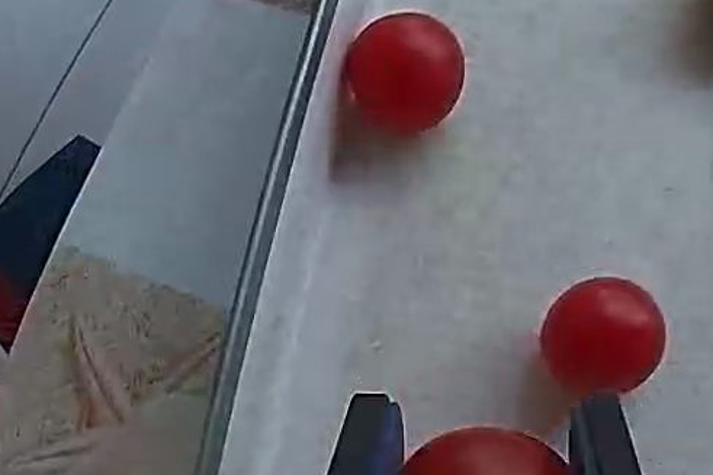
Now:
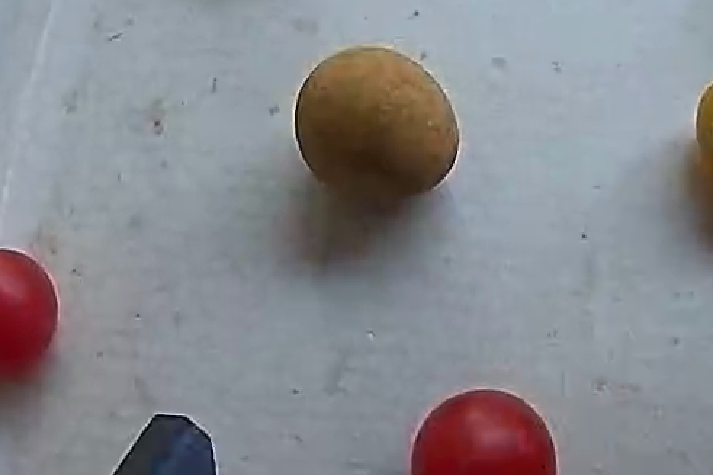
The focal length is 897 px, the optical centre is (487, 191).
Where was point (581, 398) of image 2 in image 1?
out of view
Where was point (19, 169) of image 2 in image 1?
out of view
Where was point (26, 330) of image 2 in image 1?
[442, 86]
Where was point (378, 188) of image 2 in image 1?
out of view
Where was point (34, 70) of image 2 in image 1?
out of view
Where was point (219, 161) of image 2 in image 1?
out of view
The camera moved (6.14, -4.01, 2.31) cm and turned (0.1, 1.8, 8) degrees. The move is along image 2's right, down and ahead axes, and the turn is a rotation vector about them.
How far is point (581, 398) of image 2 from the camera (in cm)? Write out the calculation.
Match in image 1: out of view, so can't triangulate
Depth by eye: about 14.3 cm
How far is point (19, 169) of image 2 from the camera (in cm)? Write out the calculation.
Match in image 1: out of view, so can't triangulate
Depth by eye: about 15.8 cm
